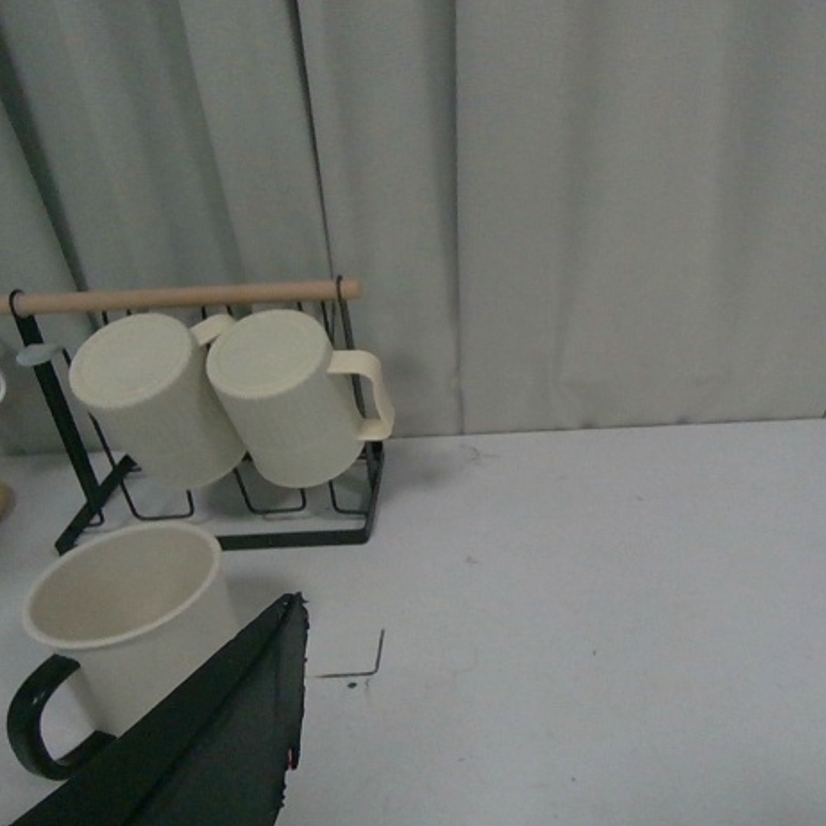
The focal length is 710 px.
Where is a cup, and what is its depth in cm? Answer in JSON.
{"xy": [129, 612], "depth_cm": 41.0}
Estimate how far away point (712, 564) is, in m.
0.488
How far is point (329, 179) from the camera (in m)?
0.486
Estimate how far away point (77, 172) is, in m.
0.498
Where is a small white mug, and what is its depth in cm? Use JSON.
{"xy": [138, 376], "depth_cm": 41.5}
